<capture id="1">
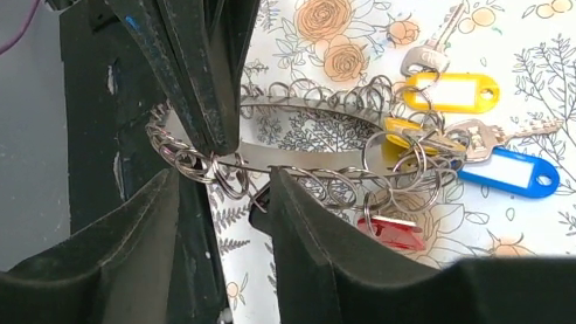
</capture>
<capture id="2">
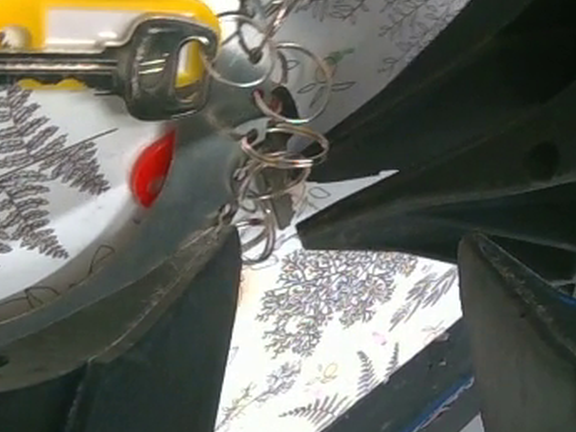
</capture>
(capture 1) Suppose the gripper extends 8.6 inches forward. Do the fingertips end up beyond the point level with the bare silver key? Yes
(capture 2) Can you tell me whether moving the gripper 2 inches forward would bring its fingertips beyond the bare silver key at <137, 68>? Yes
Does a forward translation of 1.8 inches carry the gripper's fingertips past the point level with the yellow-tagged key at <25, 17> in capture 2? Yes
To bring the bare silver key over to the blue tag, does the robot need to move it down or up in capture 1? Down
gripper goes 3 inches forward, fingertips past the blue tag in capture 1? Yes
